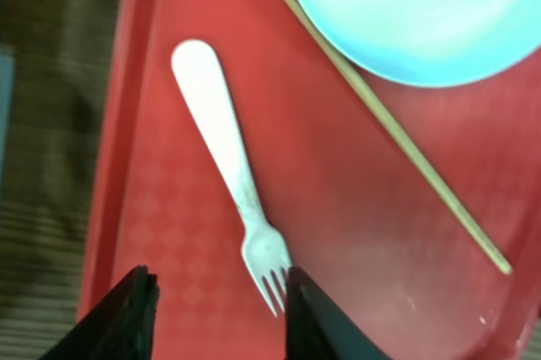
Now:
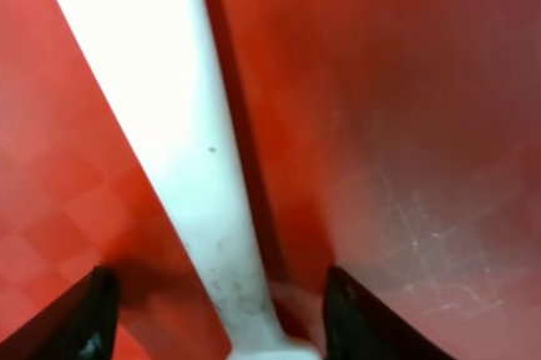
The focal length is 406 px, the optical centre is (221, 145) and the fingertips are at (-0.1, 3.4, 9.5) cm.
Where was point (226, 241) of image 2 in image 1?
[241, 174]
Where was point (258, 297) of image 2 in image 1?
[254, 199]
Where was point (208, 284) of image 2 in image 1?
[233, 193]
